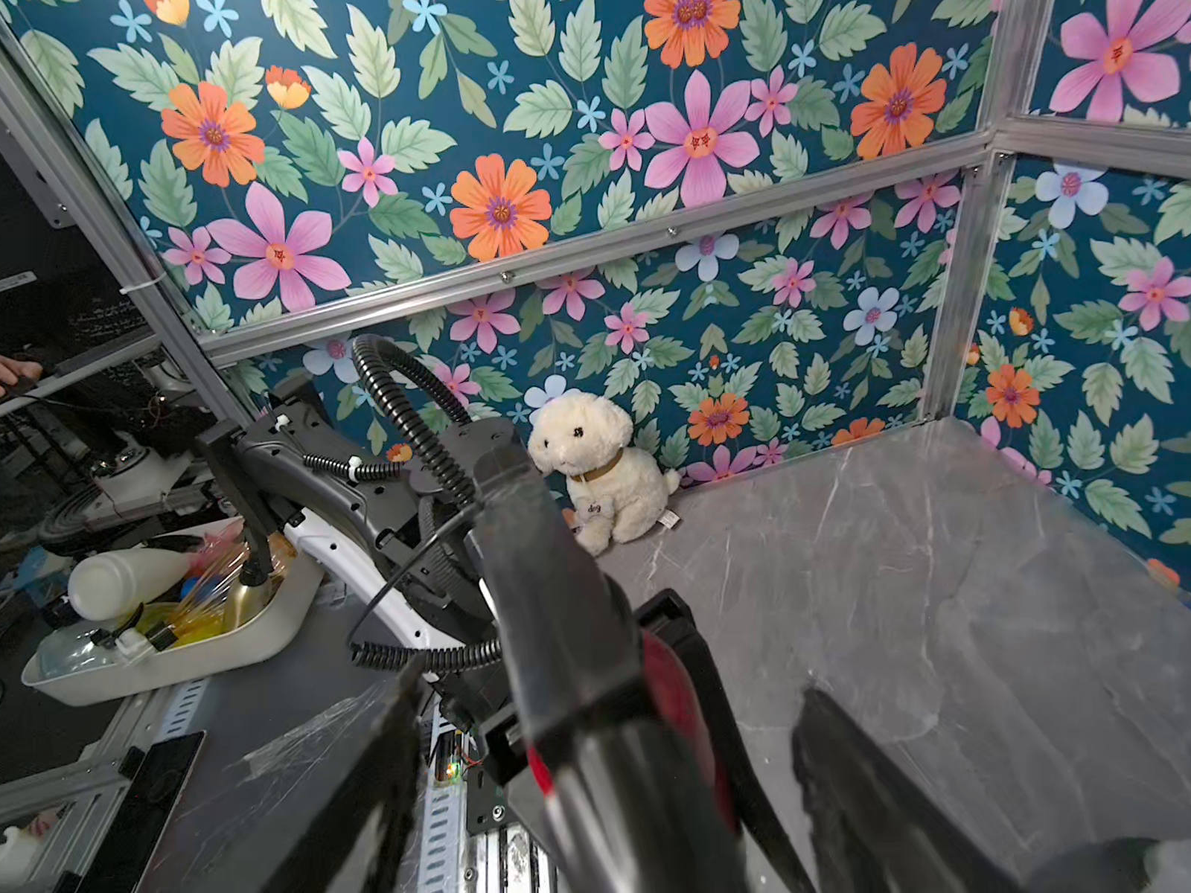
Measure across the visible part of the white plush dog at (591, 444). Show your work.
Physical size: about 22.9 cm
Endpoints: (563, 393), (642, 535)
Size in the image = sqrt((642 - 563)^2 + (535 - 393)^2) = 162 px
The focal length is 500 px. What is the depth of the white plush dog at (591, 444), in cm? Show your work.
Depth = focal length * physical size / size in the image = 500 * 22.9 / 162 = 70.7 cm
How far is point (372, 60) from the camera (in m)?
0.503
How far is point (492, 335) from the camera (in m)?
0.675
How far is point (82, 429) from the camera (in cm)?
102.2
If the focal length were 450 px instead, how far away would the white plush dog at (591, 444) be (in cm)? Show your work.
Depth = focal length * physical size / size in the image = 450 * 22.9 / 162 = 63.6 cm
